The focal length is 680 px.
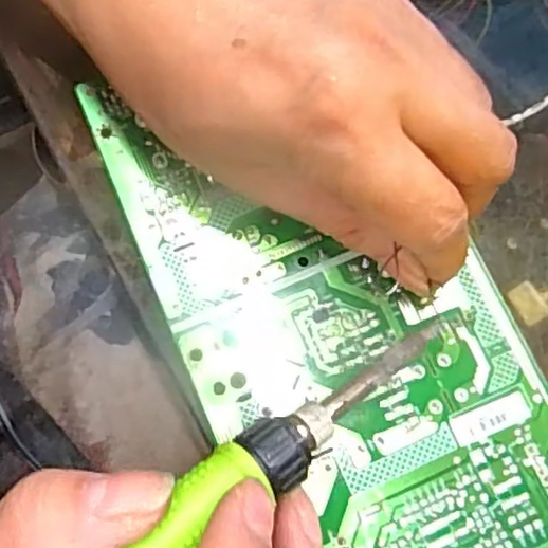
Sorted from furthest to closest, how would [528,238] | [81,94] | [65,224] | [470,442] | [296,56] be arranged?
[65,224] → [528,238] → [81,94] → [470,442] → [296,56]

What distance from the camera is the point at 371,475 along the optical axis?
229 millimetres

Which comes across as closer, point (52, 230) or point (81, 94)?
point (81, 94)

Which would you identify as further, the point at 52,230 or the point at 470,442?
the point at 52,230

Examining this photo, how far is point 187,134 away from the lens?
204mm

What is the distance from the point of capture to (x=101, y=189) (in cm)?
28.4

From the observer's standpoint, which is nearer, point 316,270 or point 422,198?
point 422,198

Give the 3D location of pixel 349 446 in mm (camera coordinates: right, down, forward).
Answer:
(26, 58, 231)

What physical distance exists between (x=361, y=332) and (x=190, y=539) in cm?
9.8

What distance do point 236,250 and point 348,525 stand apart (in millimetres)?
100

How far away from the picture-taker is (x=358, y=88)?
18.0 cm

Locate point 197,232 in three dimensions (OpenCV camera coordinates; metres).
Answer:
(-0.027, -0.016, 0.246)

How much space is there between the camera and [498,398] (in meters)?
0.236

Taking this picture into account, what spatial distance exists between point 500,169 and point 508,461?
100 millimetres

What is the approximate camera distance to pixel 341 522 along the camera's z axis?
22.6 centimetres

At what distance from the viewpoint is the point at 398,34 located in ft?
0.619

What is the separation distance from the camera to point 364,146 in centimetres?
18.2

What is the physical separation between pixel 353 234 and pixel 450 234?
3.5 cm

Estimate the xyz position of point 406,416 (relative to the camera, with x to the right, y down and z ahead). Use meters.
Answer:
(0.046, 0.048, 0.234)

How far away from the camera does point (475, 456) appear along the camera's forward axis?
231mm

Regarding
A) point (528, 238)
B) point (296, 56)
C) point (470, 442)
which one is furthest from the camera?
point (528, 238)

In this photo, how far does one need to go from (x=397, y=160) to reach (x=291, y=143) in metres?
0.029
